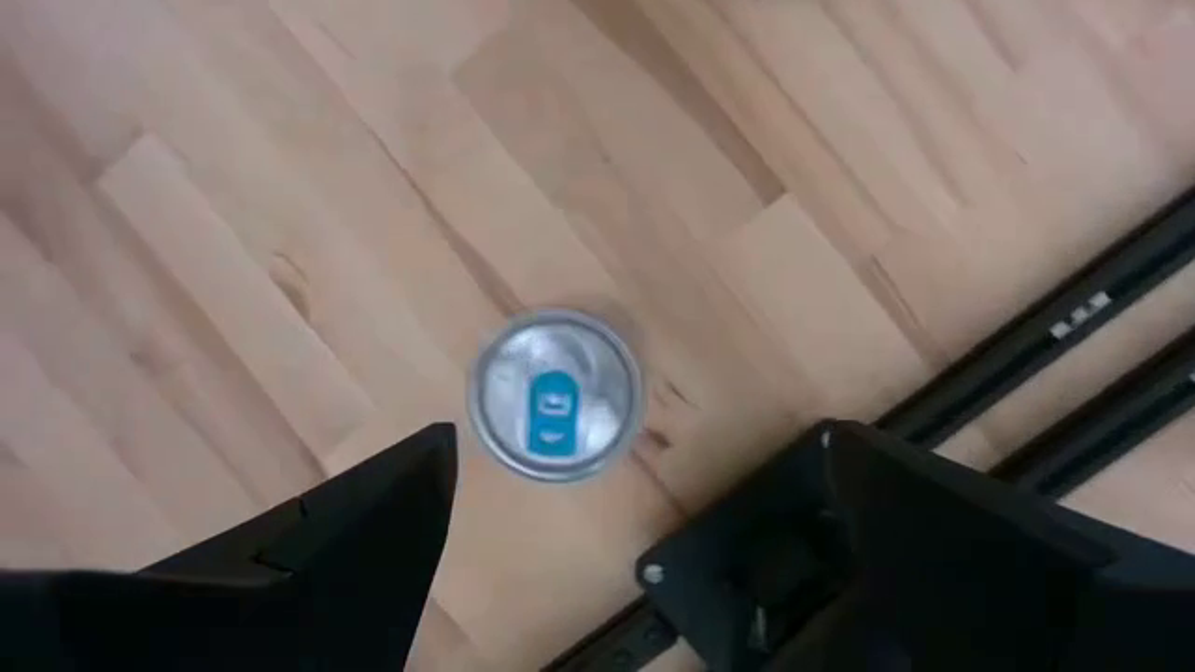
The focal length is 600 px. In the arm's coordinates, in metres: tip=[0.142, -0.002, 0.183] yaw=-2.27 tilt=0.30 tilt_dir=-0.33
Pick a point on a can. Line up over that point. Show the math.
Can: pixel (553, 379)
Going straight down, the gripper lands at: (655, 344)
Error right in the image: about -0.029 m
Error up in the image: about 0.002 m
Image right, in the arm's axes = (cos(yaw), sin(yaw)) = (cos(-2.27), sin(-2.27)) = (-0.644, -0.765)
Image up, in the arm's axes = (-sin(yaw), cos(yaw)) = (0.765, -0.644)
Move = error right * image right + error up * image up = -0.029 * (-0.644, -0.765) + 0.002 * (0.765, -0.644) = (0.020, 0.021) m
New position = tip + move = (0.142, -0.002) + (0.020, 0.021) = (0.162, 0.019) m
Length of the move = sqrt(0.020^2 + 0.021^2) = 0.029 m
Lined up before the move (within 0.02 m)? 0.029 >= 0.02, so no
